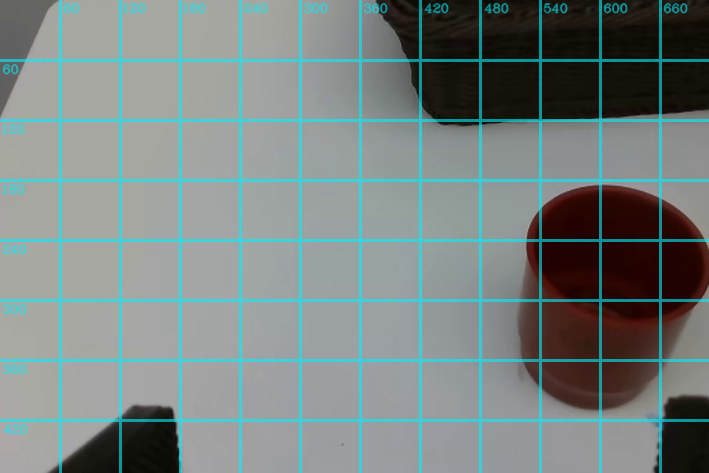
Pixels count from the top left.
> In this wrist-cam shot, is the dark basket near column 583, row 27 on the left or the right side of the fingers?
Right.
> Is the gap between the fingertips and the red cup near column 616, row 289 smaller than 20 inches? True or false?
True.
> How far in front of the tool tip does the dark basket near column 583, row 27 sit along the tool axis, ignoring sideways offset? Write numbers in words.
Fifteen inches.
